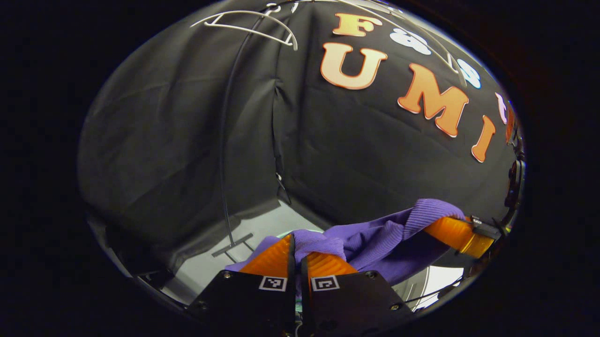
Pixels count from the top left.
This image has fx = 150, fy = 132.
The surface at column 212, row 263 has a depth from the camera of 60.4 cm.
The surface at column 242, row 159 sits 77.7 cm from the camera.
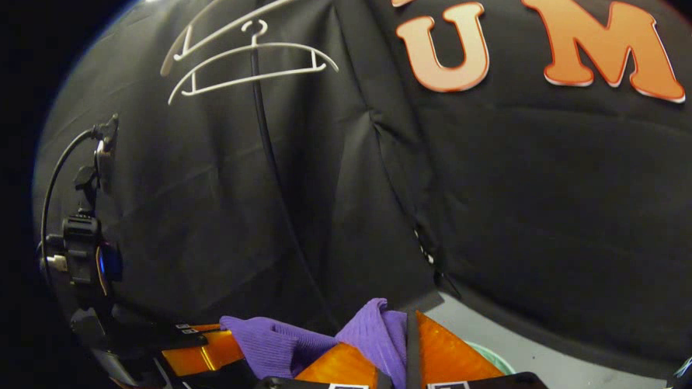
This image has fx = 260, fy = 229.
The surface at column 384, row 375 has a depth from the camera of 6.9 cm.
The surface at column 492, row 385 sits 4.8 cm from the camera.
